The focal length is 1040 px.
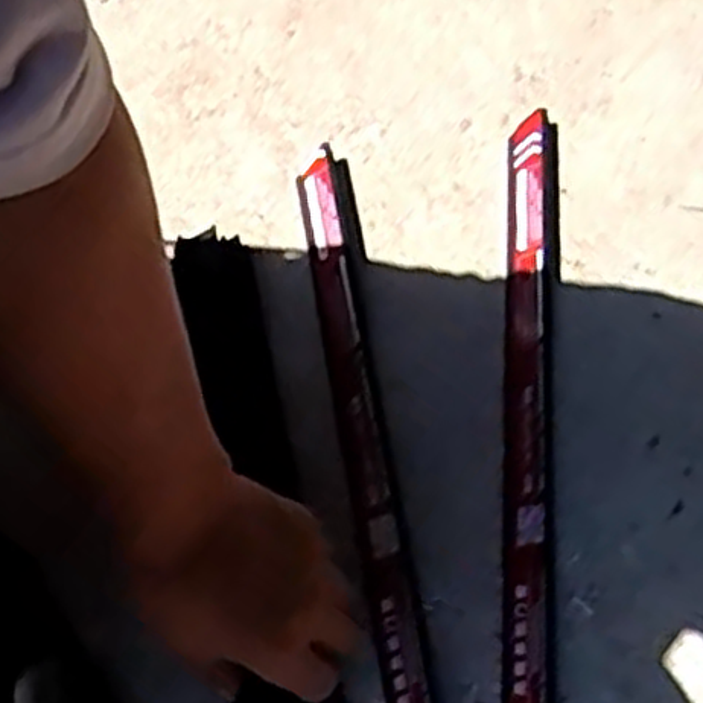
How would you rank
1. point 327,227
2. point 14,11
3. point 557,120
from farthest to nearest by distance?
point 557,120, point 327,227, point 14,11

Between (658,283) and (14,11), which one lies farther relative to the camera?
(658,283)

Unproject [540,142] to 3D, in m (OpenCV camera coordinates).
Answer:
(0.146, -0.161, 0.800)

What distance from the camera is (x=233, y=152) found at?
79.1cm

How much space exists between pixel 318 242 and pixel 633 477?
0.28 meters

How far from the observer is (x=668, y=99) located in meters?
0.85

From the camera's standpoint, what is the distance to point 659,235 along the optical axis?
77.5 centimetres

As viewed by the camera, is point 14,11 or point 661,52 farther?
point 661,52

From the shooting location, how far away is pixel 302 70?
848mm

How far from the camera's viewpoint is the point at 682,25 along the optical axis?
89.2 cm

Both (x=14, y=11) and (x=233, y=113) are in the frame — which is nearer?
(x=14, y=11)

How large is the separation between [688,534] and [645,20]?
46.0 centimetres

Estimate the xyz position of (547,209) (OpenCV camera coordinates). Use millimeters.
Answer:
(146, -106, 772)

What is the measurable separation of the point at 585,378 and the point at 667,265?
0.12m

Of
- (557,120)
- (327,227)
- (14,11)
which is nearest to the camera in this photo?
(14,11)

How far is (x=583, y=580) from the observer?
65.0 centimetres

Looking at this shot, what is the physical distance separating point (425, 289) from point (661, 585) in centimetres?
25.9

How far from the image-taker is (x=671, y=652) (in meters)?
0.63

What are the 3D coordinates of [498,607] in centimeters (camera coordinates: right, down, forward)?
(9.1, 15.8, 63.9)

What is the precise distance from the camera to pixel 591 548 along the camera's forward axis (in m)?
0.66

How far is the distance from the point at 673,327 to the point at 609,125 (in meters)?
0.19

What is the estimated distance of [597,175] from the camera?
800 mm

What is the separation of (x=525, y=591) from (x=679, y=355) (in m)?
0.21
